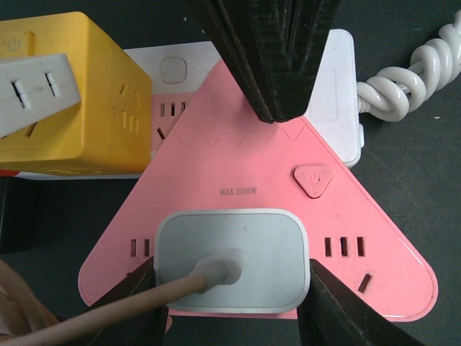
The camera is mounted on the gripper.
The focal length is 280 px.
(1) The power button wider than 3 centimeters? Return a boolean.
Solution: False
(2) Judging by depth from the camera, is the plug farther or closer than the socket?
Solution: Closer.
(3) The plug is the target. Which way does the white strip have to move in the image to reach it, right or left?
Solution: Left.
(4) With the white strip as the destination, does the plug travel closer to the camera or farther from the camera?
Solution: Farther.
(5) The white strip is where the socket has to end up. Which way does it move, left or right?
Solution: Right.
